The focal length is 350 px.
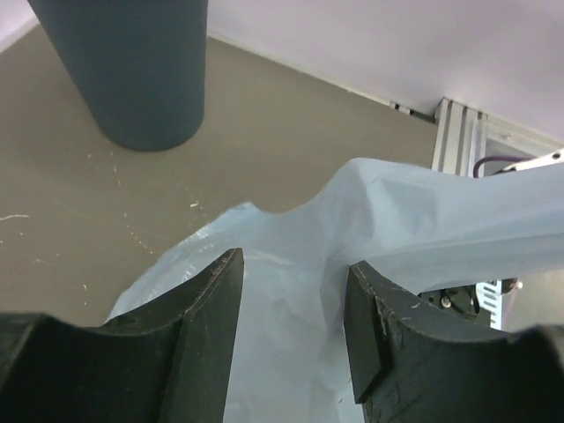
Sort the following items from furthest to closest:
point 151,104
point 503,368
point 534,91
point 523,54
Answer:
point 534,91, point 523,54, point 151,104, point 503,368

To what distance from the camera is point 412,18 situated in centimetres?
55.2

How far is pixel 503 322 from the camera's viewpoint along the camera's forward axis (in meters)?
0.458

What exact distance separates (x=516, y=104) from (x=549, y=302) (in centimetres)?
35.4

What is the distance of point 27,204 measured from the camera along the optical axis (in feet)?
1.409

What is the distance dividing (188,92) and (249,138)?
0.412 ft

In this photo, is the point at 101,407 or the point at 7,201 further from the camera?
the point at 7,201

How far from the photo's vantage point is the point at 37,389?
0.118 ft

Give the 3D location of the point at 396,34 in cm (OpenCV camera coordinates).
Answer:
(18.7, -30.2, 58.2)

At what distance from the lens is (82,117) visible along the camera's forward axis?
1.650 feet

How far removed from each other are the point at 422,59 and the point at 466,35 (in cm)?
7.6

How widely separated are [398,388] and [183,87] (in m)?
0.429

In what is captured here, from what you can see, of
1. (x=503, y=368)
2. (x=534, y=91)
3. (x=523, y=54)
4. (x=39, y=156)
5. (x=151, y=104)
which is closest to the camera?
(x=503, y=368)

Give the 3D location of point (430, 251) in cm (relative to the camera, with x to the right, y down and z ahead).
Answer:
(6.4, 1.7, 15.2)

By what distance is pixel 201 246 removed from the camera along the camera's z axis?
0.439 meters

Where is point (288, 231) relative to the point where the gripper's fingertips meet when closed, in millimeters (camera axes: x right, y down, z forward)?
(2, 8, 330)

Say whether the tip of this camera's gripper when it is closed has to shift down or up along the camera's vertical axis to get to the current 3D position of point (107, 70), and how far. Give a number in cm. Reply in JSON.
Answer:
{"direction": "up", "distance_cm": 16.8}

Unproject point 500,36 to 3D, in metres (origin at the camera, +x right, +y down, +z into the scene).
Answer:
(0.336, -0.276, 0.535)

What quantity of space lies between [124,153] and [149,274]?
185 mm

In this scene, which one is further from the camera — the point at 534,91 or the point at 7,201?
the point at 534,91

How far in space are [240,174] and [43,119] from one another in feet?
0.965

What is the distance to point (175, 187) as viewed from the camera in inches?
18.64

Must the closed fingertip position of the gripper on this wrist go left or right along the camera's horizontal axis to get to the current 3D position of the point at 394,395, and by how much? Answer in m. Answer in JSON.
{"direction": "right", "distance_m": 0.022}

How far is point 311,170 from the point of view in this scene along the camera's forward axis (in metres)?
0.526

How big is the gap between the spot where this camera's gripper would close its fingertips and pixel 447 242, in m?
0.070

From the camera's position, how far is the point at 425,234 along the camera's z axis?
0.502ft

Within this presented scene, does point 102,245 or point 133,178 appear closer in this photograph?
point 102,245
